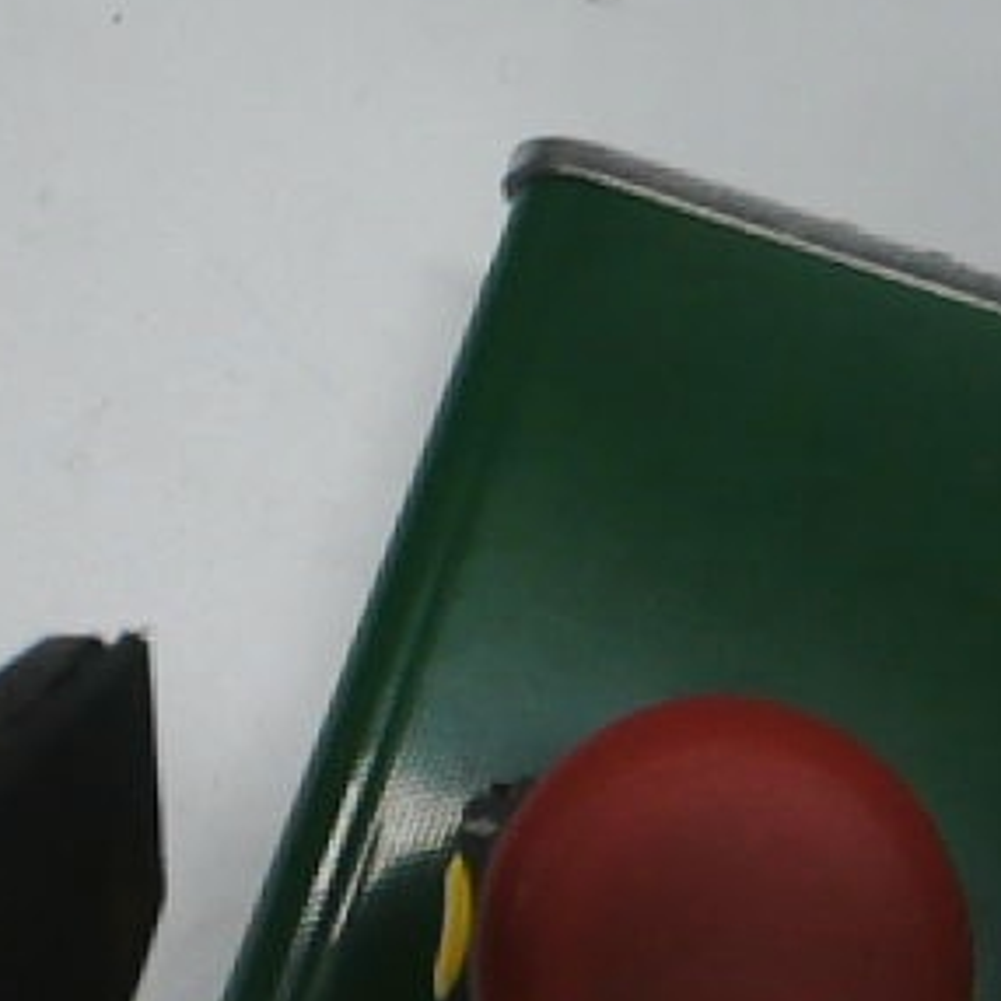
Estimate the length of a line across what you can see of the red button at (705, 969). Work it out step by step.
Actual size ≈ 3.7 cm
Edge pixels: (474, 969), (971, 969)
Apparent size = 971 - 474 = 497 px
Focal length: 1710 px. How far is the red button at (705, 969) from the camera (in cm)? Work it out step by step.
Distance from the camera = focal length * actual size / apparent size = 1710 * 3.7 / 497 = 12.7 cm
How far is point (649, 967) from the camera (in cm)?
12.5
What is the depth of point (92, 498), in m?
0.277
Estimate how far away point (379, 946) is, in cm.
19.7
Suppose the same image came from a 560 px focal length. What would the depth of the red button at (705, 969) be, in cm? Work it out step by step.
Distance from the camera = focal length * actual size / apparent size = 560 * 3.7 / 497 = 4.2 cm
